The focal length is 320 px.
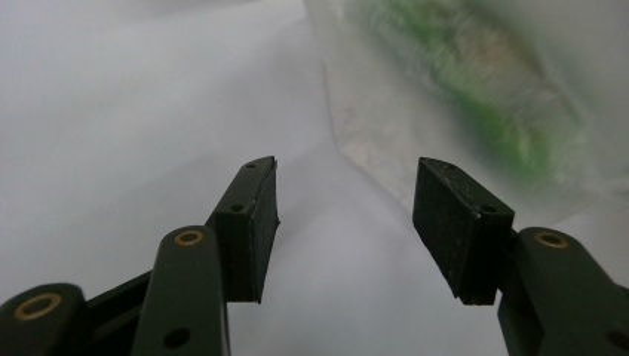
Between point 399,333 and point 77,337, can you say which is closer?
point 77,337

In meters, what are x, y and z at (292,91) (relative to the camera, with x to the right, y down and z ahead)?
(-0.012, -0.046, 0.171)

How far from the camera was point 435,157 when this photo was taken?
0.177 metres

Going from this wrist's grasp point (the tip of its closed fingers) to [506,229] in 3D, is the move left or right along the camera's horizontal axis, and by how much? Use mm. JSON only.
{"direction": "right", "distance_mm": 33}

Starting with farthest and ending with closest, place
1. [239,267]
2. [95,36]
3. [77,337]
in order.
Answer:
[95,36] → [239,267] → [77,337]

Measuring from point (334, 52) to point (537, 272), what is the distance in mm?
161

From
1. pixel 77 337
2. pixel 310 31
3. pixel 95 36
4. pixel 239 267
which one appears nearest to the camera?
pixel 77 337

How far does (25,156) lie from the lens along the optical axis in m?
0.120

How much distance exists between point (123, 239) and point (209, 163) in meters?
0.044

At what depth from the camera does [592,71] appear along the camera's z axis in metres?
0.256

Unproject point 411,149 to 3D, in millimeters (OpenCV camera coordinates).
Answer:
(52, -16, 174)

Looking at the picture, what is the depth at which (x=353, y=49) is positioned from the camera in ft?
0.633

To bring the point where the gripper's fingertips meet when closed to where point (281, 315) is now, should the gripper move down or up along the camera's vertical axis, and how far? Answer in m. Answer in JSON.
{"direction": "down", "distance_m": 0.053}

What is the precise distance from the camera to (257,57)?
173 mm

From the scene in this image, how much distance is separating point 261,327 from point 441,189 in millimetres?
86

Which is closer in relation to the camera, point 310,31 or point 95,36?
point 95,36

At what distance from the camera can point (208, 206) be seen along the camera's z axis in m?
0.135

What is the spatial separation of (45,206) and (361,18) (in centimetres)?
18.9

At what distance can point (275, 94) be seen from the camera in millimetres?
167

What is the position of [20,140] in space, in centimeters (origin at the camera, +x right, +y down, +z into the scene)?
(-11.2, -1.5, 12.2)

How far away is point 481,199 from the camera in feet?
0.255

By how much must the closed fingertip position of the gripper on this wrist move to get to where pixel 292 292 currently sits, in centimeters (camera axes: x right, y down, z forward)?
(-1.9, 4.5, 2.1)

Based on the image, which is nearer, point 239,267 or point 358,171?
point 239,267

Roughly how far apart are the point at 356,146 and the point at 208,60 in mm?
87

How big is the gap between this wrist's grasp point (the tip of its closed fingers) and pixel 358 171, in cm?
5.4

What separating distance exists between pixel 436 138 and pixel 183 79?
0.137 m

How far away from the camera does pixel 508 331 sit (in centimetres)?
6.8
